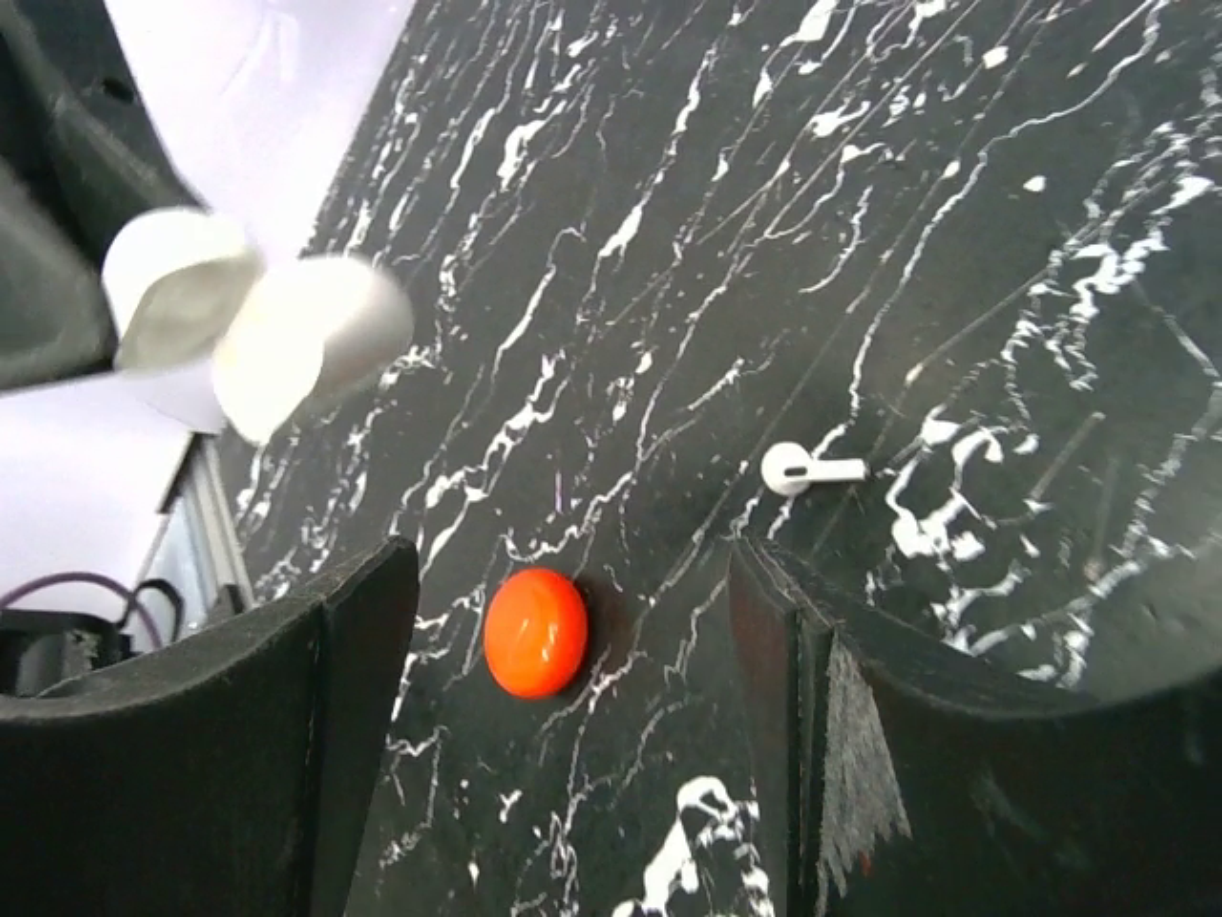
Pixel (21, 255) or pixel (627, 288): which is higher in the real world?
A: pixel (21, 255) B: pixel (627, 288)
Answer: A
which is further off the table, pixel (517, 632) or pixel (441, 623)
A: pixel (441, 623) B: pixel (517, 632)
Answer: B
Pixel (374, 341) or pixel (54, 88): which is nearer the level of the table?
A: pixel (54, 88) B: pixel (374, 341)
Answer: B
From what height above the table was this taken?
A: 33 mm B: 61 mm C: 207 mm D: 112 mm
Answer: C
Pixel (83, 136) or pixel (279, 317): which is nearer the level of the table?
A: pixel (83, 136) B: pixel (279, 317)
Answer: B
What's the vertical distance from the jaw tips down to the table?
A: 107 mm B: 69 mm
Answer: A
